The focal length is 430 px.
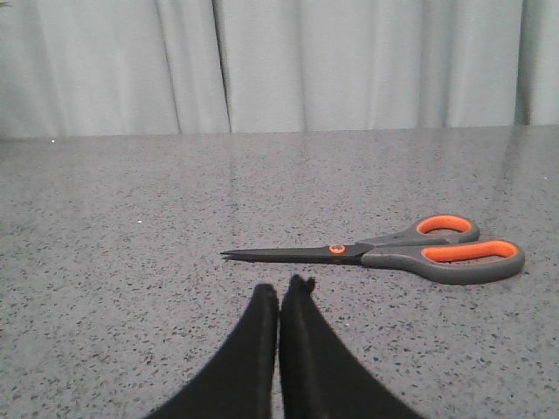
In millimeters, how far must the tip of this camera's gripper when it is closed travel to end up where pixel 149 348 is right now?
143

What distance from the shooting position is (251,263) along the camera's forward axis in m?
0.305

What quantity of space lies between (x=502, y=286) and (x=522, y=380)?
0.079 metres

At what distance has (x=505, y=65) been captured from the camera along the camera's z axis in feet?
1.889

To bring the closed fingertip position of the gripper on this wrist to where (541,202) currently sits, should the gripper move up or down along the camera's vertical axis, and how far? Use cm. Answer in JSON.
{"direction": "up", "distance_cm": 2.4}

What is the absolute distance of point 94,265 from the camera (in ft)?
1.016

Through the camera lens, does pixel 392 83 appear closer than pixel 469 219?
No

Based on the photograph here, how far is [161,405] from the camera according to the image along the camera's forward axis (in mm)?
198

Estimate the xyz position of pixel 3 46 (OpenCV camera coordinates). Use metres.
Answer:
(-0.367, -0.193, 0.577)

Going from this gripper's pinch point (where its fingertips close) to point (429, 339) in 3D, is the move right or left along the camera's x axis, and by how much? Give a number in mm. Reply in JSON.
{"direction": "right", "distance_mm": 80}

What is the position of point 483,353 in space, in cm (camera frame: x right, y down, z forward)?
(10.2, 8.2, 21.9)

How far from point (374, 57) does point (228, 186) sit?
0.277 m

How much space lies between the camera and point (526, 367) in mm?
210

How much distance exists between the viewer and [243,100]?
23.49 inches

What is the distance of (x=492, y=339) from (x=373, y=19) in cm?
43.7

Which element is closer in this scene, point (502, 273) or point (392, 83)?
point (502, 273)

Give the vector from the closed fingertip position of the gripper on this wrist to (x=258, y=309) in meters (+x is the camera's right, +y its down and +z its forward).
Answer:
(-0.005, -0.007, -0.020)

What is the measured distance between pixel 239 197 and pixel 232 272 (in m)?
0.129

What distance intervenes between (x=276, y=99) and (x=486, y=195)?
1.012ft

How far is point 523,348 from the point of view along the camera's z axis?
22.1 cm

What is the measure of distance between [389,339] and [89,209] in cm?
29.7

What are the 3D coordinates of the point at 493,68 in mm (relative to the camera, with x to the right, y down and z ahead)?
(282, -164, 575)

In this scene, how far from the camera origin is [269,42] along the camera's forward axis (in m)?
0.565

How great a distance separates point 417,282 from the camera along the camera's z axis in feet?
0.914

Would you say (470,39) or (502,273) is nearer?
(502,273)

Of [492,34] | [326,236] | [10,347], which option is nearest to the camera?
[10,347]

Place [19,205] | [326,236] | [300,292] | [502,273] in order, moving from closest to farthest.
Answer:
1. [300,292]
2. [502,273]
3. [326,236]
4. [19,205]
